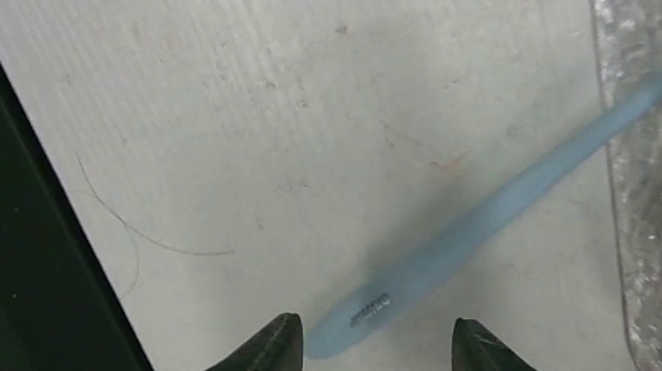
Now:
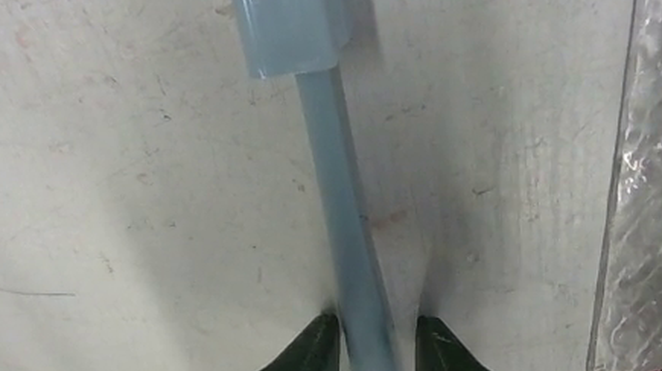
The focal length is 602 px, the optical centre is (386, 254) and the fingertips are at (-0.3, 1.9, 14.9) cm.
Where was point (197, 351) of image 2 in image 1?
[317, 292]
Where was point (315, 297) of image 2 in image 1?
[404, 231]
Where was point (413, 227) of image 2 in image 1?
[468, 167]
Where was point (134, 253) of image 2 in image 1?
[277, 211]
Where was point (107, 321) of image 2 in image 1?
[255, 273]
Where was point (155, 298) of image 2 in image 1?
[290, 249]
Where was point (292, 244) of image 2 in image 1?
[387, 190]
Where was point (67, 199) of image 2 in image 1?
[236, 173]
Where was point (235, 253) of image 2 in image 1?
[347, 203]
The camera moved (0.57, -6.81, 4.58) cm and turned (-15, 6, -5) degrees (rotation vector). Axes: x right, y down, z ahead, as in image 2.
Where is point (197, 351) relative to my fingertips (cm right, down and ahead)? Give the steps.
In image 1: (317, 292)
Lens distortion: small
Without the rotation = (317, 292) rotated by (15, -6, 5) degrees = (254, 123)
Shift in y = 123 - 351 = -228 px
Pixels from centre = 123 - 254 = -131 px
Depth = (focal length * move down - pixels from centre * move ahead) / shift = (602 * (-6.81) - (-131) * 4.58) / (-228) = (-4099.62 - (-599.98)) / (-228) = -3499.64 / (-228) = 15.3 cm
Right of the camera = (x - centre x) * depth / focal length = (197 - 386) * 15.3 / 602 = -4.8 cm
Down from the camera = (y - centre y) * depth / focal length = (351 - 254) * 15.3 / 602 = 2.5 cm
From the fingertips = (right, down, depth) - fingertips = (-4.8, 2.5, 15.3) - (-0.3, 1.9, 14.9) = (-4.5, 0.6, 0.4) cm
Would the fingertips close on that exact spot? maybe
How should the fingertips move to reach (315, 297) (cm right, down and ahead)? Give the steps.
In image 1: (404, 231)
Lens distortion: small
Without the rotation = (404, 231) rotated by (15, -6, 5) degrees = (349, 67)
Shift in y = 67 - 297 = -230 px
Pixels from centre = 67 - 254 = -187 px
Depth = (focal length * move down - pixels from centre * move ahead) / shift = (602 * (-6.81) - (-187) * 4.58) / (-230) = (-4099.62 - (-856.46)) / (-230) = -3243.16 / (-230) = 14.1 cm
Right of the camera = (x - centre x) * depth / focal length = (315 - 386) * 14.1 / 602 = -1.7 cm
Down from the camera = (y - centre y) * depth / focal length = (297 - 254) * 14.1 / 602 = 1.0 cm
From the fingertips = (right, down, depth) - fingertips = (-1.7, 1.0, 14.1) - (-0.3, 1.9, 14.9) = (-1.4, -0.9, -0.8) cm
Would the fingertips close on that exact spot? maybe
